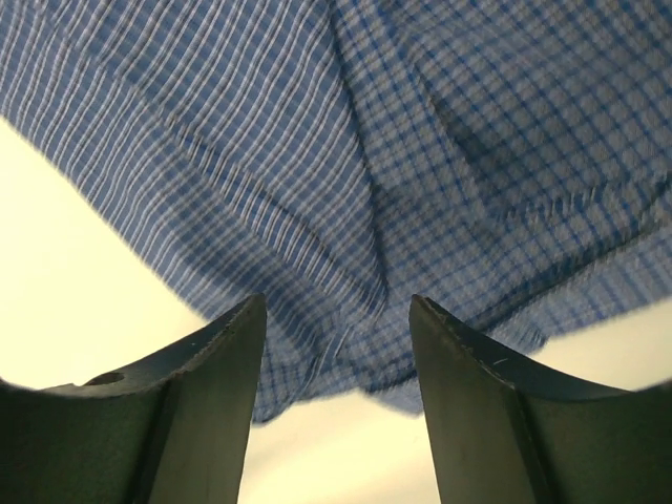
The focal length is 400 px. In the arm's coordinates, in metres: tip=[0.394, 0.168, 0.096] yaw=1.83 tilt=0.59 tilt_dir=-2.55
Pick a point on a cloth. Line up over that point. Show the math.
Cloth: at (339, 158)
Spot straight below the gripper: (364, 241)
Error right in the picture: about -0.012 m
Error up in the picture: about 0.043 m
Picture right, in the arm's axes = (cos(yaw), sin(yaw)) = (cos(1.83), sin(1.83)) = (-0.256, 0.967)
Picture up, in the arm's axes = (-sin(yaw), cos(yaw)) = (-0.967, -0.256)
Move = error right * picture right + error up * picture up = -0.012 * (-0.256, 0.967) + 0.043 * (-0.967, -0.256) = (-0.039, -0.023) m
New position = tip + move = (0.394, 0.168) + (-0.039, -0.023) = (0.355, 0.145) m
Length of the move = sqrt((-0.039)^2 + (-0.023)^2) = 0.045 m
Lined up to begin with (within 0.02 m)? 0.045 >= 0.02, so no
